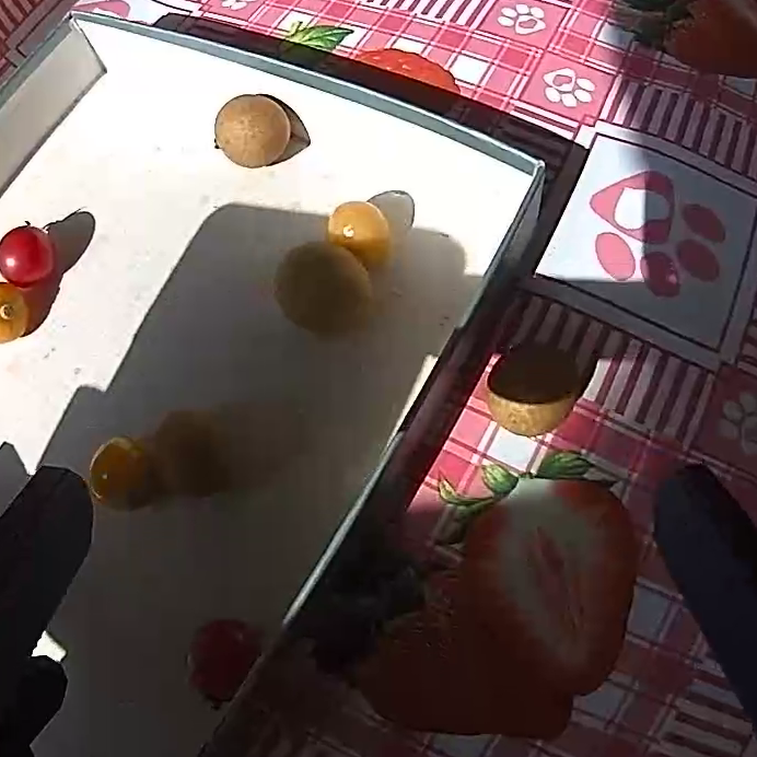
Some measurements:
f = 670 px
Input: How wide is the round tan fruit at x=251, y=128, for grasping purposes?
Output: From the image, the width of the round tan fruit at x=251, y=128 is estimated at 1.1 in.
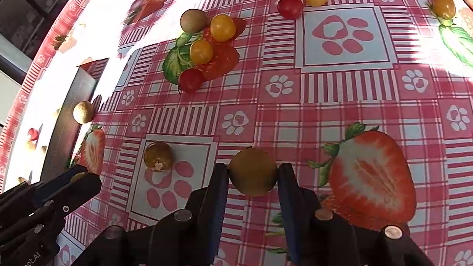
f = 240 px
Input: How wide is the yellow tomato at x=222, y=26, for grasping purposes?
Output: From the image, the width of the yellow tomato at x=222, y=26 is estimated at 0.9 in.
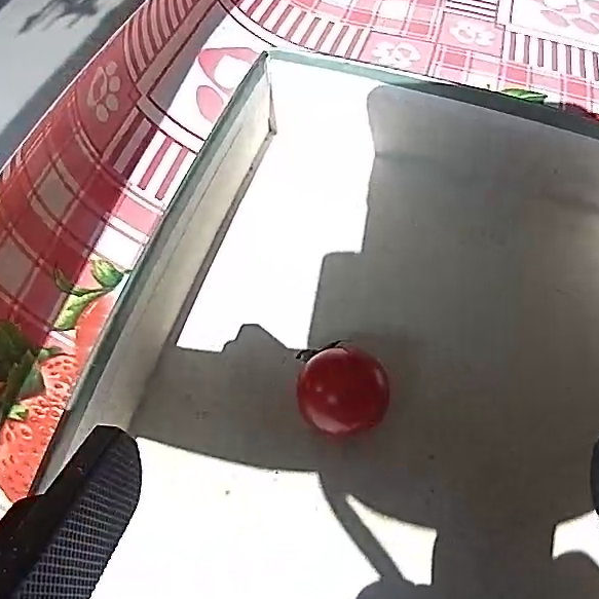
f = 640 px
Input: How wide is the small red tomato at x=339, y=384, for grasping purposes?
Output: From the image, the width of the small red tomato at x=339, y=384 is estimated at 0.9 in.
